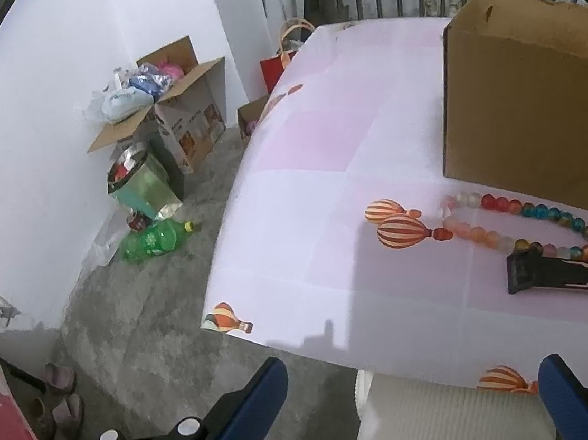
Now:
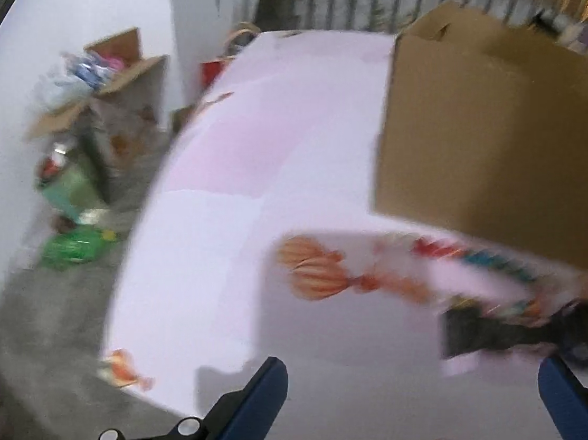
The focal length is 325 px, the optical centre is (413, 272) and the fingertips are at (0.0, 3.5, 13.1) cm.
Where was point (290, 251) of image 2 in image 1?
[374, 211]
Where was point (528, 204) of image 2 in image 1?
[577, 162]
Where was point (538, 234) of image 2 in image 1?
out of view
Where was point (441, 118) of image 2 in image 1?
[493, 93]
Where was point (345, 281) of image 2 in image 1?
[423, 233]
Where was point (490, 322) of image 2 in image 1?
[548, 264]
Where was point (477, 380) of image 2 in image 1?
[537, 314]
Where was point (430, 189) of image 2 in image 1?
[492, 153]
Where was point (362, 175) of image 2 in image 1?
[432, 146]
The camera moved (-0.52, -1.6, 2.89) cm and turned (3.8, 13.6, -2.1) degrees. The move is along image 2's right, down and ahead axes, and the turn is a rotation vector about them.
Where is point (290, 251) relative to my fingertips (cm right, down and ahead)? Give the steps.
Match in image 1: (374, 211)
Lens distortion: small
Corrected for the turn = (374, 211) rotated by (-3.8, -13.6, 2.1) degrees = (295, 227)
Shift in y = 227 - 251 = -24 px
Pixels from centre = 227 - 272 = -45 px
Depth = (focal length × move down - pixels from centre × move ahead) / shift = (325 × (-1.6) - (-45) × 2.89) / (-24) = (-520 - (-130.05)) / (-24) = -389.95 / (-24) = 16.2 cm
Right of the camera ≈ -6.4 cm
Down from the camera ≈ -1.1 cm
From the fingertips = (right, down, depth) - fingertips = (-6.4, -1.1, 16.2) - (0.0, 3.5, 13.1) = (-6.4, -4.6, 3.1) cm
Between the fingers? no
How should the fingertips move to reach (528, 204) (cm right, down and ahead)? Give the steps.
Match in image 1: (577, 162)
Lens distortion: too large to triangulate
Depth by eye ≈ 18.4 cm
Right of the camera ≈ 6.9 cm
Down from the camera ≈ -4.1 cm
From the fingertips = (right, down, depth) - fingertips = (6.9, -4.1, 18.4) - (0.0, 3.5, 13.1) = (6.9, -7.6, 5.3) cm
Between the fingers? no
